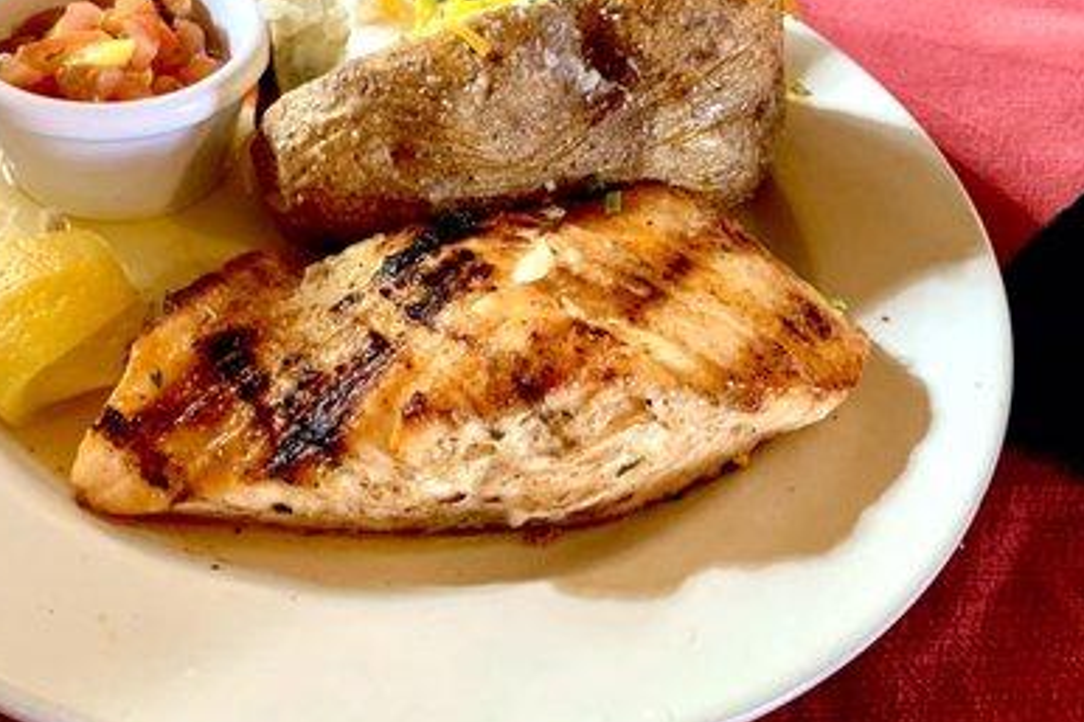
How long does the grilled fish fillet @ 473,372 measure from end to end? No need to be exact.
approx. 16 centimetres

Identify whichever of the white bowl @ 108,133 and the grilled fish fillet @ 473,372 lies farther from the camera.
the white bowl

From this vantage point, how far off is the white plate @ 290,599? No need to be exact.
approx. 41 centimetres

